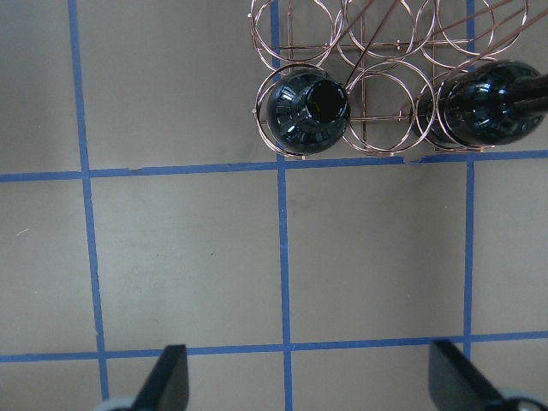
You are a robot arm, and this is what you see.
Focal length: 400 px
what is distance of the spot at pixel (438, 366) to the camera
It's about 13.6 centimeters away.
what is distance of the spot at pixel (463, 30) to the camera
It's about 47.7 centimeters away.
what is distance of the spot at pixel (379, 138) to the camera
It's about 49.1 centimeters away.
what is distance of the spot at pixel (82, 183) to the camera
It's about 49.5 centimeters away.
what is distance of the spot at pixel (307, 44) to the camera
It's about 47.7 centimeters away.
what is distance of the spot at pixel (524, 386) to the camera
It's about 53.0 centimeters away.
